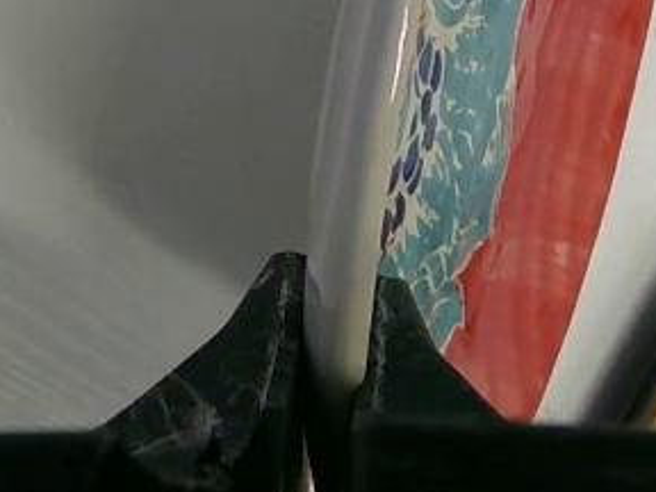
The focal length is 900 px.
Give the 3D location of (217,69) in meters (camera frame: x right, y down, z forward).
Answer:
(-0.026, -0.041, 0.208)

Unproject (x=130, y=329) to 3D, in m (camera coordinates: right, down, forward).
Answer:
(-0.045, 0.019, 0.212)

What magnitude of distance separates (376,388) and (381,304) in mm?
32

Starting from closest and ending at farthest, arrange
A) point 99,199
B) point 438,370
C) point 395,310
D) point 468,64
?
point 438,370, point 395,310, point 468,64, point 99,199

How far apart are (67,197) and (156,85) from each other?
31 millimetres

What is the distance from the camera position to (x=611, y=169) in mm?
270

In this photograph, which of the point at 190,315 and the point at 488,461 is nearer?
the point at 488,461

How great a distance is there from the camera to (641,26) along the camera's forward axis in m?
0.253

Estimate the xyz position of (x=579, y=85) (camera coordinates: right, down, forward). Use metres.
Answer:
(0.069, -0.044, 0.238)

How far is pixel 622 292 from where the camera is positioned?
1.123 feet

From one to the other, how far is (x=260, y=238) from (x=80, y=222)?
48 mm

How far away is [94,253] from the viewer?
0.201 m

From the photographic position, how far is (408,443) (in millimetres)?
34

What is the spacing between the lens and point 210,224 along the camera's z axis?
218 millimetres

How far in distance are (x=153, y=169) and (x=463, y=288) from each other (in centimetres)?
7.6

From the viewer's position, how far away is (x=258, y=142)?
220 mm

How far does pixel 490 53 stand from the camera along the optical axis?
184 mm

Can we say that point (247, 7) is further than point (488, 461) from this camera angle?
Yes

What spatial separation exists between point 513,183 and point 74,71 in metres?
0.108

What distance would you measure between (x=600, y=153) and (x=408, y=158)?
120mm

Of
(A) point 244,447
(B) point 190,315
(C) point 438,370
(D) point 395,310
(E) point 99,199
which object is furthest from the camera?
(B) point 190,315

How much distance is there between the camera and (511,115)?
20.7 centimetres

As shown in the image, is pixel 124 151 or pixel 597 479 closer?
pixel 597 479
